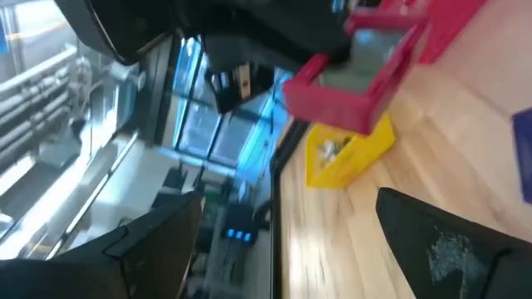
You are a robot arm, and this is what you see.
To slip past the red basket at (346, 109) without contact, should the gripper travel along the left or right part of the frame?
left

Sliding the red basket at (346, 109) straight sideways out of the frame, which way is the shorter trip, left or right?
right

